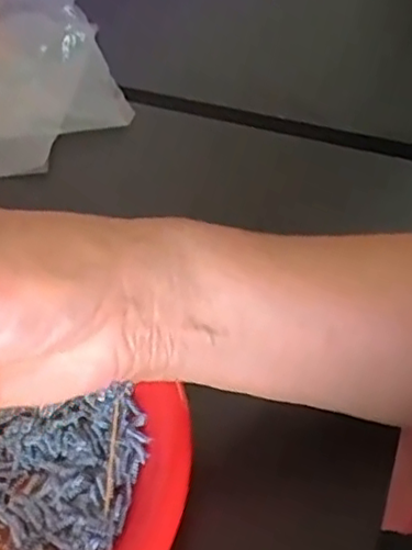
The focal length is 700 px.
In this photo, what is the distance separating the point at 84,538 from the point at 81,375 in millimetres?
87

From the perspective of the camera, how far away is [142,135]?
0.528 meters

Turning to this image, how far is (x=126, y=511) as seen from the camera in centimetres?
29.1

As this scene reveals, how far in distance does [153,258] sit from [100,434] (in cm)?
12.0

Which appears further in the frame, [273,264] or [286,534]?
[286,534]

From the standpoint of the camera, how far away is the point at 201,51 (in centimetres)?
73.6

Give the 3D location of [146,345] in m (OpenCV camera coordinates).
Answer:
(-0.020, 0.025, 0.243)

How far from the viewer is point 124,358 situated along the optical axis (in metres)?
0.240

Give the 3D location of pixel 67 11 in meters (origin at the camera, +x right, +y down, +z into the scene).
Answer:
(-0.110, -0.211, 0.578)

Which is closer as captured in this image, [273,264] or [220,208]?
[273,264]

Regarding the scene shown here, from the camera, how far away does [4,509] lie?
29.6cm

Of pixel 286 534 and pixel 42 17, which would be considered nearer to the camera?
pixel 286 534

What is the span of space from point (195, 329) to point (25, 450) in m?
0.113

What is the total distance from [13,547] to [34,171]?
0.842 feet

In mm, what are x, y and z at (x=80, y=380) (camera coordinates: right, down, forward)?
(-42, 36, 237)

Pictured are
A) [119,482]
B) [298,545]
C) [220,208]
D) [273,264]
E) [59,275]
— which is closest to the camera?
[59,275]

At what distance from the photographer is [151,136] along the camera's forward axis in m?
0.531

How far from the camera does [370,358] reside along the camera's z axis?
27.4cm

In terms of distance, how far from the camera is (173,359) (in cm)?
25.1

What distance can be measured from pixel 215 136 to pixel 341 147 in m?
0.093

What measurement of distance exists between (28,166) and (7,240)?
272 millimetres

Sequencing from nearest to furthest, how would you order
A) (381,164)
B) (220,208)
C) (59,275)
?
(59,275) < (381,164) < (220,208)

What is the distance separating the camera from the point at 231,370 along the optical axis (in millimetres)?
266
